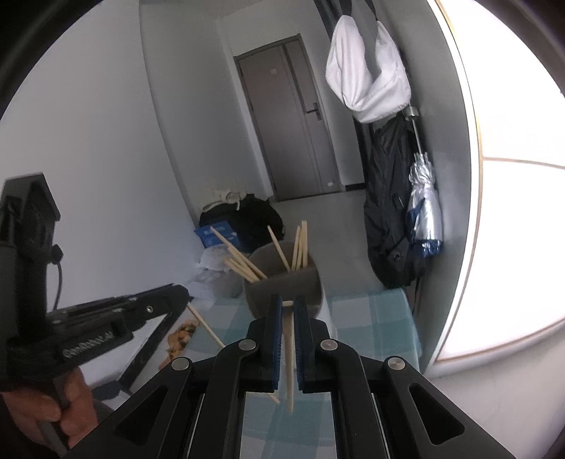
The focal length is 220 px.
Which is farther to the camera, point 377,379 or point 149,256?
point 149,256

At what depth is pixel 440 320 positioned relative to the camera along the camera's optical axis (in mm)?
415

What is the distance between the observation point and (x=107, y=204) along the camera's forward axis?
2.638 feet

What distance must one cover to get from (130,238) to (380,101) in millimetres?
1214

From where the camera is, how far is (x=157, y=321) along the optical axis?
1.02 meters

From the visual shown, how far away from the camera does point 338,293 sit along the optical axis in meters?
1.06

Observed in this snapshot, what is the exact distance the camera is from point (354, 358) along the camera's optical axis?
0.07 metres

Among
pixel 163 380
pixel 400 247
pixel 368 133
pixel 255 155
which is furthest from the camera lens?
pixel 255 155

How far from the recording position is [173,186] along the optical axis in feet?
4.11

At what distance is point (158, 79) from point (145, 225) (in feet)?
3.61

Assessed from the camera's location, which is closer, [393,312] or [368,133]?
[393,312]

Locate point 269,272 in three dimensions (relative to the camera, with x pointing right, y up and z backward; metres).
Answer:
(-0.028, -0.044, -0.336)

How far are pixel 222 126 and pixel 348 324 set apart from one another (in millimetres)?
2126

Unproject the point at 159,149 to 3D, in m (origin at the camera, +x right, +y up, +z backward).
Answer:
(-0.827, 0.616, -1.126)

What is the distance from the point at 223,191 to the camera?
1529mm

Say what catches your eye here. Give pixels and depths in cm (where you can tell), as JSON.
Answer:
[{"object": "holder", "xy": [283, 286], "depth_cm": 31.2}, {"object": "chopstick", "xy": [290, 357]}]

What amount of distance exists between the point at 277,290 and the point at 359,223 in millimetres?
1494

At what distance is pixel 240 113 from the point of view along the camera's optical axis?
2.19 metres
